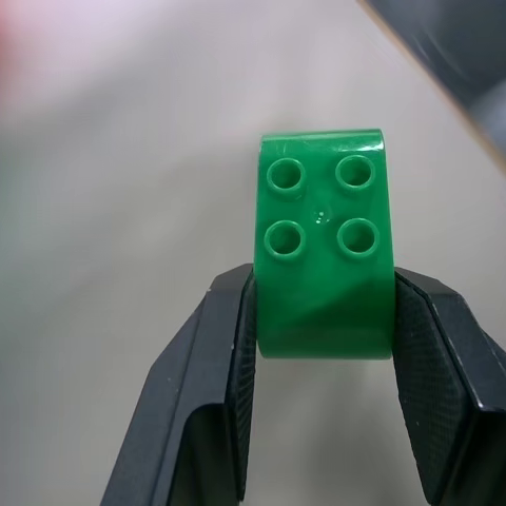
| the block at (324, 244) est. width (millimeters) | 29 |
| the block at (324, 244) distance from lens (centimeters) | 9 |
